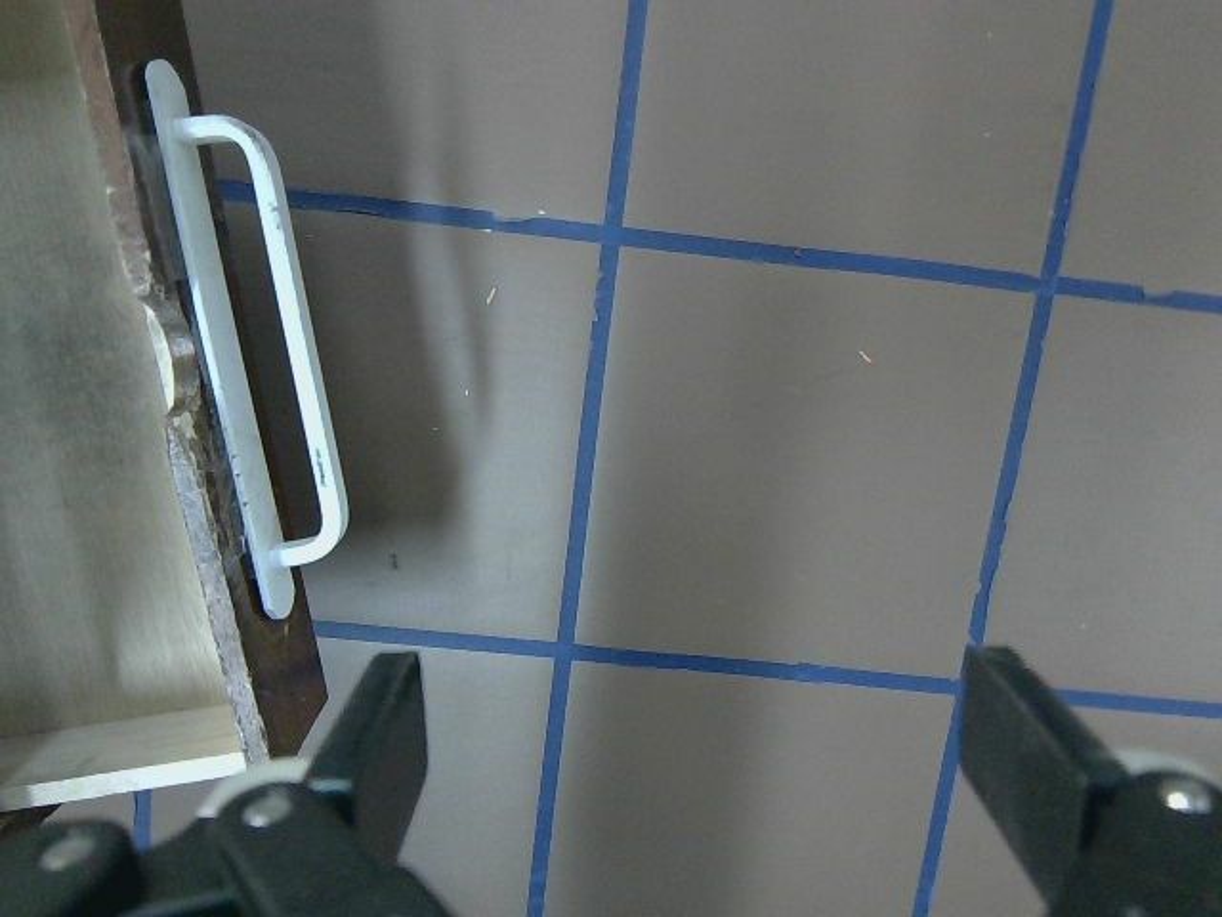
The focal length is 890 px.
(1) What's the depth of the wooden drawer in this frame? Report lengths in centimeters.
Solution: 38 cm.
